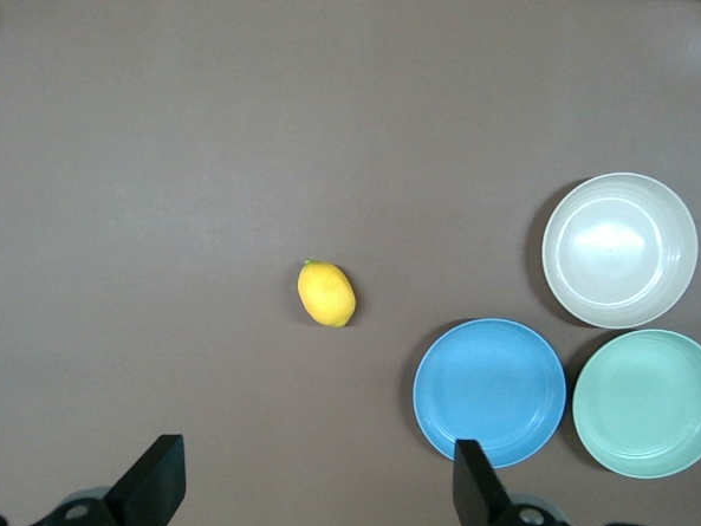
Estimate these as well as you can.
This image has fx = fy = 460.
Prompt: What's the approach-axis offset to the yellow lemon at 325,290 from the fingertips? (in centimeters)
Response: Approx. 38.8 cm.

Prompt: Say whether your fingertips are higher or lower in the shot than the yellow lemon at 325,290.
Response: Lower.

